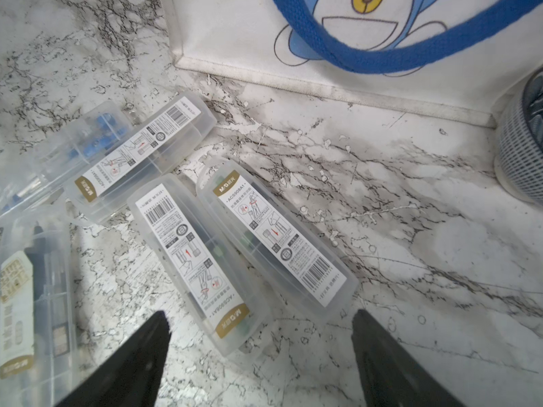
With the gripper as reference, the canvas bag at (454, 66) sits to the right.
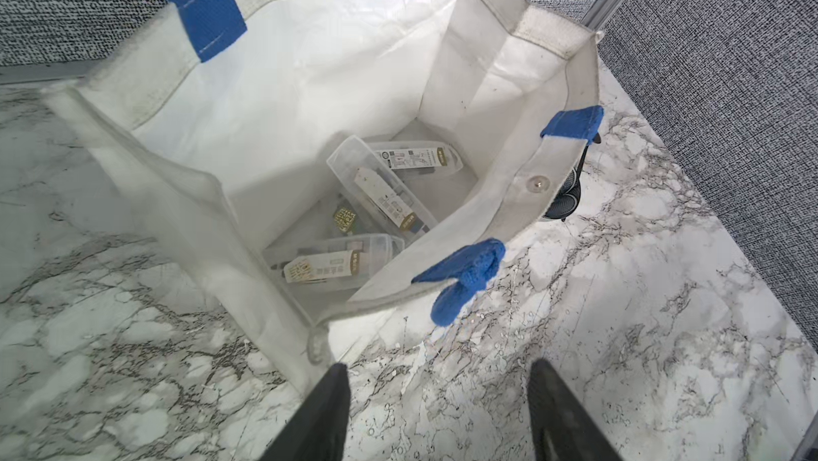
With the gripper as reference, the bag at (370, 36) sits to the left.
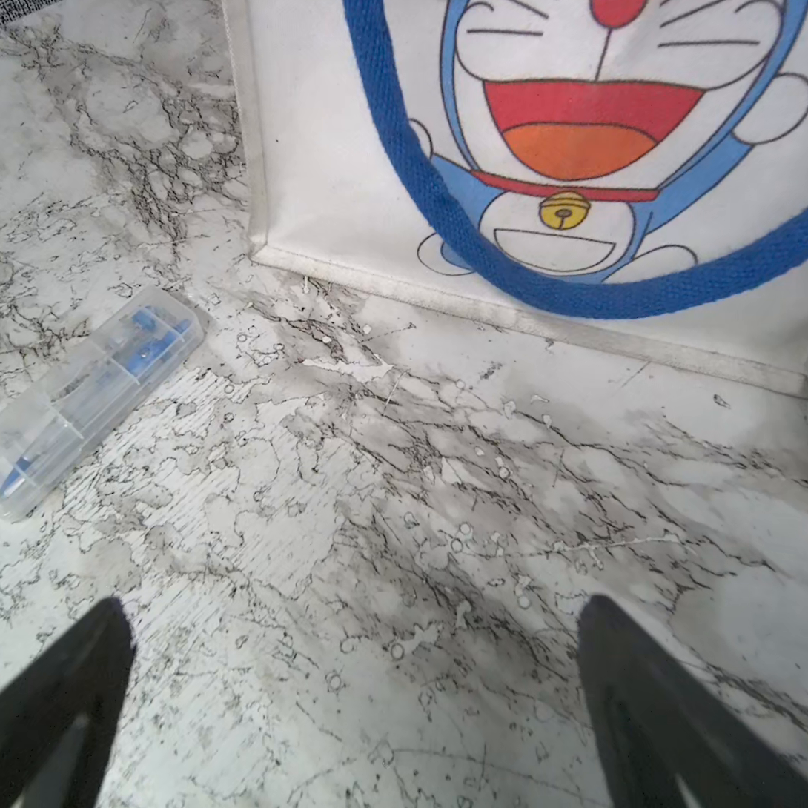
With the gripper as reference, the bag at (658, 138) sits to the right.
